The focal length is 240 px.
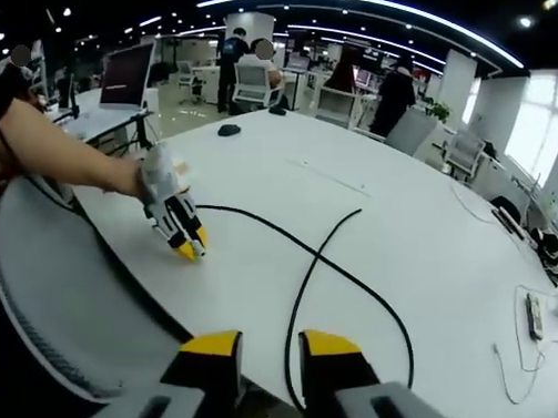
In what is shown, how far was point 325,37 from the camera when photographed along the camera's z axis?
4.845 meters

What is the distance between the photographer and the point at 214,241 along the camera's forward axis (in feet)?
1.412

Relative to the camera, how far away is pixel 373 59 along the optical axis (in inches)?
99.63

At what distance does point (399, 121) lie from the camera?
4.971ft

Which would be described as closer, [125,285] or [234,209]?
[125,285]

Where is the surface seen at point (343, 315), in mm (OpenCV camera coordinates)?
(105, 169, 338)

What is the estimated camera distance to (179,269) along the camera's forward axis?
0.366 metres

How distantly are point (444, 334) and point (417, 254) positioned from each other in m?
0.207

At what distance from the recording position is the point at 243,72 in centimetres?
237.8

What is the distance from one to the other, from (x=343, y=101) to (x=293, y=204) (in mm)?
2098

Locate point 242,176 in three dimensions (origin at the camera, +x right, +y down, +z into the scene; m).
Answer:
(-0.099, -0.088, 0.628)

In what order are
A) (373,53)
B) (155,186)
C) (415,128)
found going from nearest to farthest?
1. (155,186)
2. (415,128)
3. (373,53)

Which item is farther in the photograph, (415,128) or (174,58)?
(174,58)

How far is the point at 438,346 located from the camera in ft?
0.953

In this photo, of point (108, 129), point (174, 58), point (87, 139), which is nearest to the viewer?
point (87, 139)

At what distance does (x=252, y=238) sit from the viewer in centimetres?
45.0

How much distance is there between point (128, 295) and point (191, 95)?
4.842m

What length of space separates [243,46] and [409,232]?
135.05 inches

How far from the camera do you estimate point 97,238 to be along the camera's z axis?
392mm

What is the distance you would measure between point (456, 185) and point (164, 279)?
1.202 metres

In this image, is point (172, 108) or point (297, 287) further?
point (172, 108)

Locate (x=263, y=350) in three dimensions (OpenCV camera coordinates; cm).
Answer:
(-2.1, 19.4, 27.8)

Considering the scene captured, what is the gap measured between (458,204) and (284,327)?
84.8 centimetres
